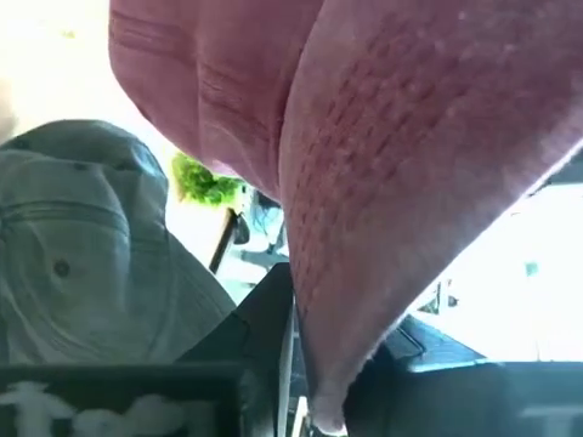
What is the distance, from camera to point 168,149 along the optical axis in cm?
54.4

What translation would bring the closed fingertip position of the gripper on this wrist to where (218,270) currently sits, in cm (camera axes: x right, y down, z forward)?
(-15.0, 8.2, 65.5)

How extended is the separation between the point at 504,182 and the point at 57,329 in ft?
0.839

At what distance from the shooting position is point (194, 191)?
1.895 ft

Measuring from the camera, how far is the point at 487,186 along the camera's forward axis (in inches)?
2.66

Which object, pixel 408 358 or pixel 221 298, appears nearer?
pixel 408 358

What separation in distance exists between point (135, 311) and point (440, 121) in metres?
0.239

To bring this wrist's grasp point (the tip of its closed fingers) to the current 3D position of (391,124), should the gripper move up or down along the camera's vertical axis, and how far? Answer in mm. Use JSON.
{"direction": "up", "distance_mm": 37}

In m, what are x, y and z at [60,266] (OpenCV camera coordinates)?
(-0.139, 0.029, 0.231)

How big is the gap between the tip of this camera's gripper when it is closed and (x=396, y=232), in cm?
4.0

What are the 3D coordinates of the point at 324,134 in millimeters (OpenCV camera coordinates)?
(8, -20, 93)

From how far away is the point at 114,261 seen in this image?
0.245 metres

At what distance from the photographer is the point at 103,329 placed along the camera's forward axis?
0.795ft

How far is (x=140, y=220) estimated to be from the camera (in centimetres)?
27.9

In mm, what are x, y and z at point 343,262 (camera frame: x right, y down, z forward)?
(11, 9, 82)

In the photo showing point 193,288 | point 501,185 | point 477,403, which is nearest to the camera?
point 477,403

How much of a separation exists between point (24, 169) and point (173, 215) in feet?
1.114

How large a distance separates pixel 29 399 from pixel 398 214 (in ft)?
0.206

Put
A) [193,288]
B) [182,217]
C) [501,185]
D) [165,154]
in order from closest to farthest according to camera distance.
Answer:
[501,185] < [193,288] < [165,154] < [182,217]

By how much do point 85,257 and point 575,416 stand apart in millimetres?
250

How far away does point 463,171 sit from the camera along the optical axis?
0.070 m

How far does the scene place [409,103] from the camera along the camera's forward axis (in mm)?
78

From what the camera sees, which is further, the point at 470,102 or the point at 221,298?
the point at 221,298

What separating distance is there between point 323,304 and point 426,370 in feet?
0.101

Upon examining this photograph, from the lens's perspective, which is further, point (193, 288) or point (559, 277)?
point (559, 277)

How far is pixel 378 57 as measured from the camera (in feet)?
0.271

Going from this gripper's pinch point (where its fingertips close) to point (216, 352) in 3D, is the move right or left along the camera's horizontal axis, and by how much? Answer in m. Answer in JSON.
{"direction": "left", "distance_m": 0.018}
